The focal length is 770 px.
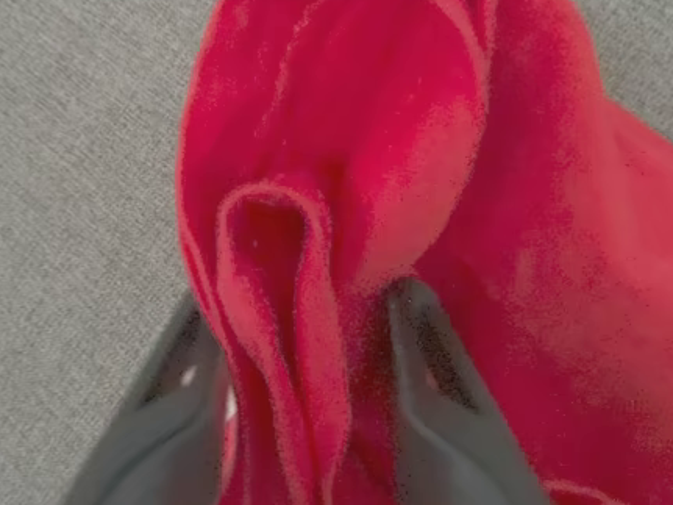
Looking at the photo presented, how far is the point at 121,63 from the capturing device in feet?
0.666

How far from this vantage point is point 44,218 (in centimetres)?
20.3

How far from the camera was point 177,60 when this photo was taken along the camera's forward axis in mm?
200

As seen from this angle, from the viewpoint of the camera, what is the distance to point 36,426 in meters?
0.200

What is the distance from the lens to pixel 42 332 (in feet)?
0.659

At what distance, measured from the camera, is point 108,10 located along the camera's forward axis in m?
0.206

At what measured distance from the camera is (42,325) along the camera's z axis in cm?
20.1

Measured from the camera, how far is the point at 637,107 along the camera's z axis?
0.582 feet
